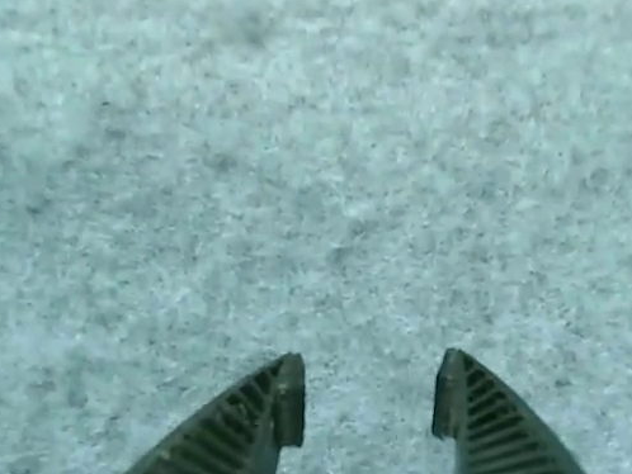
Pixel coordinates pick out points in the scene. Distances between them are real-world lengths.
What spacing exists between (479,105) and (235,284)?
0.079 meters

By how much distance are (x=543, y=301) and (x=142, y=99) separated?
4.59 inches

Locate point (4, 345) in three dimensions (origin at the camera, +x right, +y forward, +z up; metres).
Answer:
(-0.078, 0.149, -0.028)

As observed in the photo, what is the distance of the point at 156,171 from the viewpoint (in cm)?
15.1

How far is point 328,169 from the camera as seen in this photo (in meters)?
0.150

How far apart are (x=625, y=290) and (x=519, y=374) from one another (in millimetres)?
36

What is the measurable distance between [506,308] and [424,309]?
2.2 cm

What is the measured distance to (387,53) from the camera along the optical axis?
0.501 feet

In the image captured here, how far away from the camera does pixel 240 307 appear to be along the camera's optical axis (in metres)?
0.148

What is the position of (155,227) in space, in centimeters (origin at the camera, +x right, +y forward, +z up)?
(-4.1, 15.0, 0.2)

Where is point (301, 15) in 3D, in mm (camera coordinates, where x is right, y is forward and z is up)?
(-4, 154, 58)

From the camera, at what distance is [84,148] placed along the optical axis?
0.498 feet

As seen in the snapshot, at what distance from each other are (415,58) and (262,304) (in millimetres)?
76

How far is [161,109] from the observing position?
152mm

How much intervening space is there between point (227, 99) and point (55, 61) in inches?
1.77

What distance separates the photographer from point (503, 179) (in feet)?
0.490

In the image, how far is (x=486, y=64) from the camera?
152 millimetres

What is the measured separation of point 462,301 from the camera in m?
0.147
